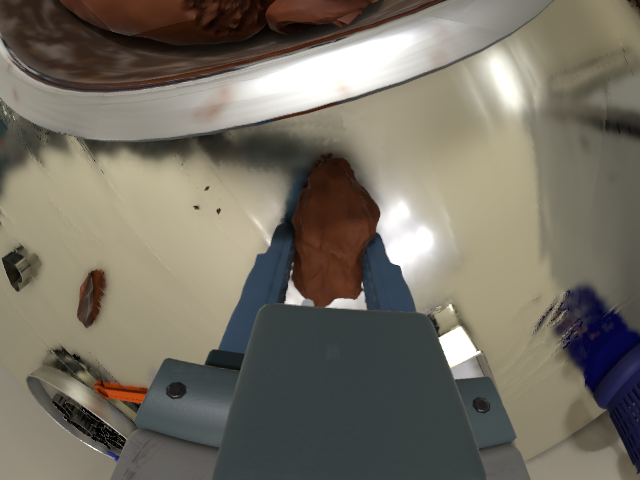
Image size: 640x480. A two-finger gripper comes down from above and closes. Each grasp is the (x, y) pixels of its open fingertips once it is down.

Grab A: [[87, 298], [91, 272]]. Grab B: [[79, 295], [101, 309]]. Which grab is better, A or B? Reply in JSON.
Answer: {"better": "B", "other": "finger_hits_object"}

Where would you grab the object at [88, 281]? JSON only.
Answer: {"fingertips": [[71, 292], [110, 304]]}

